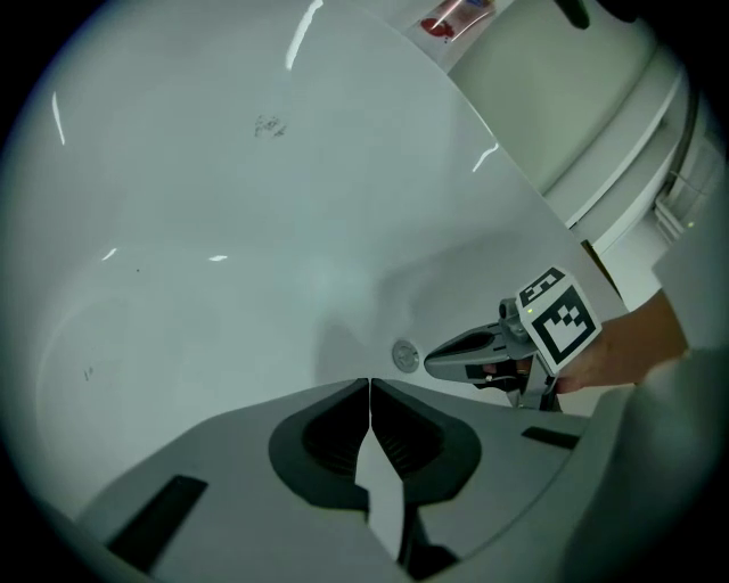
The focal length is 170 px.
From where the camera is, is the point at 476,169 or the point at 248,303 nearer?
the point at 248,303

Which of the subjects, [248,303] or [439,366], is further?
[248,303]

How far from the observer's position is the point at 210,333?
22.6cm

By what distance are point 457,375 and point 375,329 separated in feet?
0.685

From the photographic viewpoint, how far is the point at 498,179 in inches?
14.82

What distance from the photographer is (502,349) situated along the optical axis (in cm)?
14.2

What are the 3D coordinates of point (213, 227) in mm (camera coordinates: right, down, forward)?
(-260, -109, 225)

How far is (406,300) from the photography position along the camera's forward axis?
38.7 cm

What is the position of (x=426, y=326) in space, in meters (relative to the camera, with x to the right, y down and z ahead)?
(0.137, 0.081, 0.381)

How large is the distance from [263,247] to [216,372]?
234mm

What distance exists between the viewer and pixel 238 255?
26.0 cm

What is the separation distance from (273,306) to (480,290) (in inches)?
18.53

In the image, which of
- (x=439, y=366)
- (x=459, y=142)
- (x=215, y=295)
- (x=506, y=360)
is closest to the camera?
(x=506, y=360)

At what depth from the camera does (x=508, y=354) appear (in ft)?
0.426

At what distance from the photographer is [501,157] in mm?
373

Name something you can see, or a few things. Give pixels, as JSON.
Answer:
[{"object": "stopper", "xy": [407, 356]}]

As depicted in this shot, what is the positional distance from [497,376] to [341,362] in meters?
0.253

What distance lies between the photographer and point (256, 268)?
0.278m
